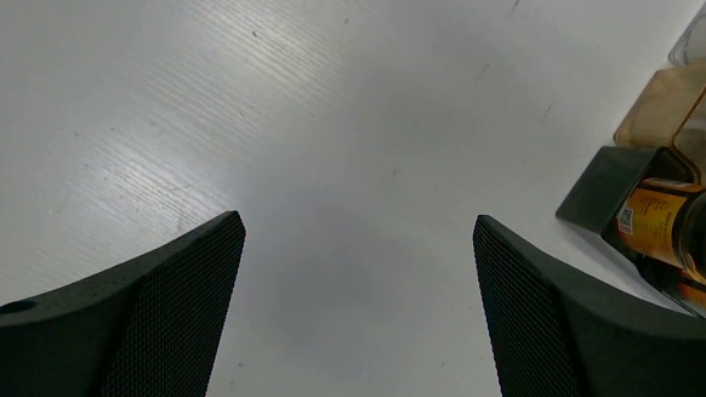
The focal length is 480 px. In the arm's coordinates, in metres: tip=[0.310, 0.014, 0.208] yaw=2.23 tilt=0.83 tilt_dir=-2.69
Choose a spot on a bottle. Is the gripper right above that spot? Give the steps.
Bottle: at (704, 231)
Spot straight below the gripper: (309, 169)
Error right in the image ≈ 0.222 m
Error up in the image ≈ -0.028 m
Image right, in the arm's axes = (cos(yaw), sin(yaw)) = (cos(2.23), sin(2.23)) = (-0.612, 0.790)
Image up, in the arm's axes = (-sin(yaw), cos(yaw)) = (-0.790, -0.612)
Move = error right · image right + error up · image up = 0.222 · (-0.612, 0.790) + (-0.028) · (-0.790, -0.612) = (-0.114, 0.193) m
New position = tip + move = (0.310, 0.014) + (-0.114, 0.193) = (0.196, 0.207) m
Length of the move = √((-0.114)² + 0.193²) = 0.224 m
Lined up (within 0.02 m)? 0.224 ≥ 0.02, so no
